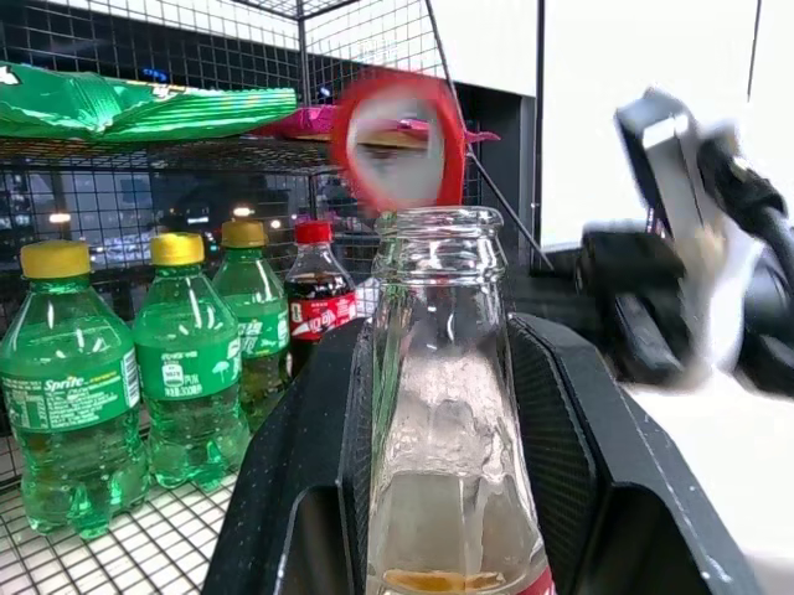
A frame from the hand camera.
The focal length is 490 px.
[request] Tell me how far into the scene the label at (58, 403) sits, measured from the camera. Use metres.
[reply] Approximately 0.251 metres
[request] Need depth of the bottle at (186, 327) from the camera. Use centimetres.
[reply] Approximately 29.6 centimetres
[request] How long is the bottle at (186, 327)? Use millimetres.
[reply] Approximately 168 millimetres
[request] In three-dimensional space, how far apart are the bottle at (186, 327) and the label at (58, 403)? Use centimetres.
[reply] Approximately 7.5 centimetres
